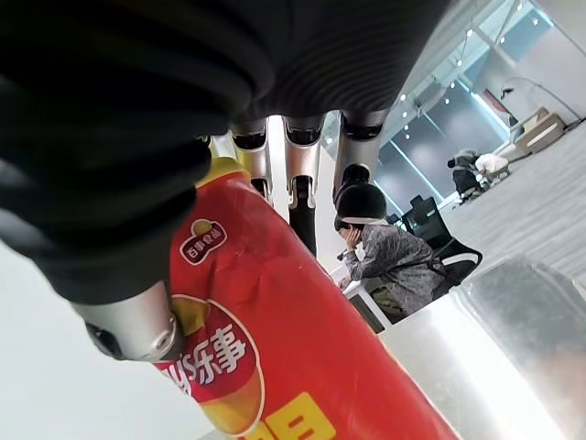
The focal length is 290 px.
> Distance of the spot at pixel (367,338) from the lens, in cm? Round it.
13 cm
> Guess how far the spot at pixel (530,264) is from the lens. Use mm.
397 mm
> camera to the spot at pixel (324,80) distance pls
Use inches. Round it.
3 in
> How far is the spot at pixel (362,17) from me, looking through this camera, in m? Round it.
0.09 m
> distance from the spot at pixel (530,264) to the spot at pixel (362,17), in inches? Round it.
18 in
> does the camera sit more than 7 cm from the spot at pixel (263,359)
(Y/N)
Y
